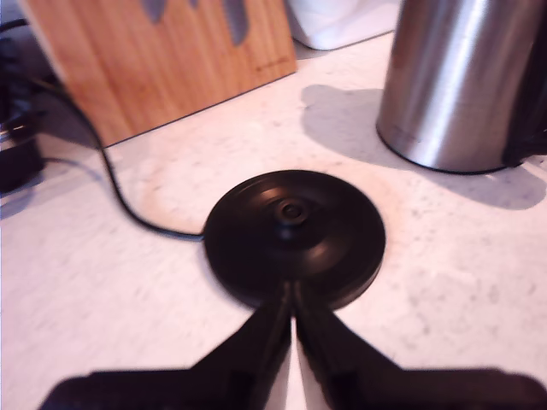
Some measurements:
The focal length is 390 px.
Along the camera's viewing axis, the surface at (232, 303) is 289 mm out.
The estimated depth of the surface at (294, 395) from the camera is 243 mm.
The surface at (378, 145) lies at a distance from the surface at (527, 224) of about 159 mm.
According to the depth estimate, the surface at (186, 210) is 360 mm from the camera.
